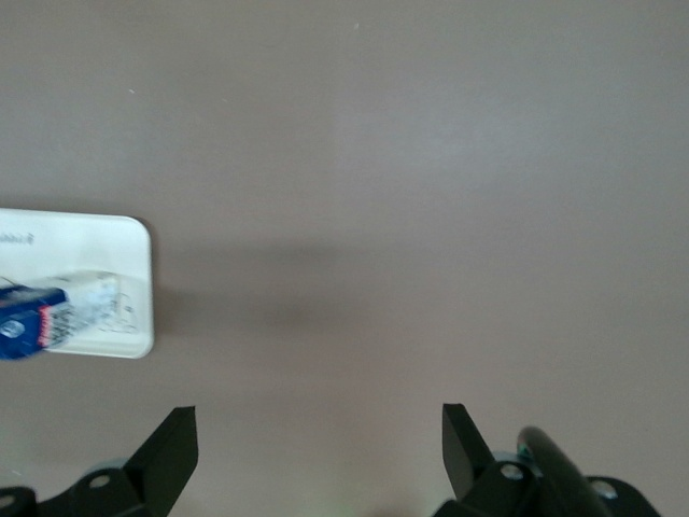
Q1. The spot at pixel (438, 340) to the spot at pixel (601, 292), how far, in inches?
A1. Around 9.4 inches, point to point.

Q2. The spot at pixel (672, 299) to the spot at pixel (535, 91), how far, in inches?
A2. Around 13.8 inches, point to point.

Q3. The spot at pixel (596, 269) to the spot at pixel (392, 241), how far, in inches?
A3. Around 11.4 inches, point to point.

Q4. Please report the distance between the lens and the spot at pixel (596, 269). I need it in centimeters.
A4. Around 58.1 centimeters.

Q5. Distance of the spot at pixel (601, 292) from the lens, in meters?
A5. Maybe 0.586 meters.

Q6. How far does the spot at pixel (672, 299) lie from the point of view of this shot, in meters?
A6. Depth: 0.581 meters.

